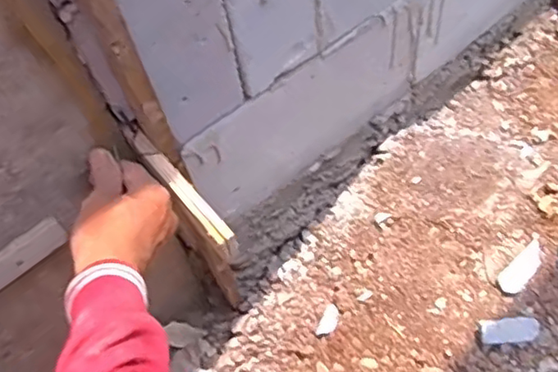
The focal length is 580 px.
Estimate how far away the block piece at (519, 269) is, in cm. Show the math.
Endpoints: (501, 291), (541, 250)
Actual size ~ 7.0 cm
Apparent size = sqrt((541 - 501)**2 + (291 - 250)**2) = 57 px
Depth = focal length * actual size / apparent size = 580 * 7.0 / 57 = 71.2 cm
